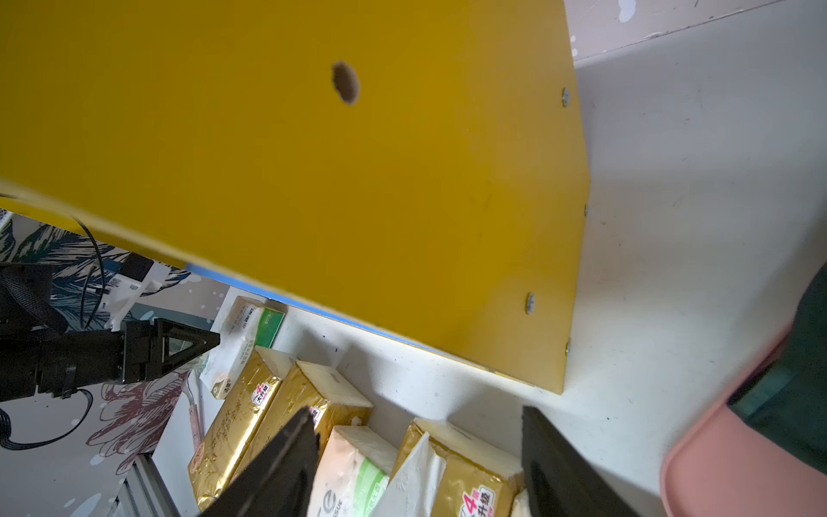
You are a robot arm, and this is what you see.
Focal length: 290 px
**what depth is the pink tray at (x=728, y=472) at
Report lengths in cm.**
Depth: 17.7 cm.

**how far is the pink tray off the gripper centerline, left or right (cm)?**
19.2 cm to the right to line up with the pink tray.

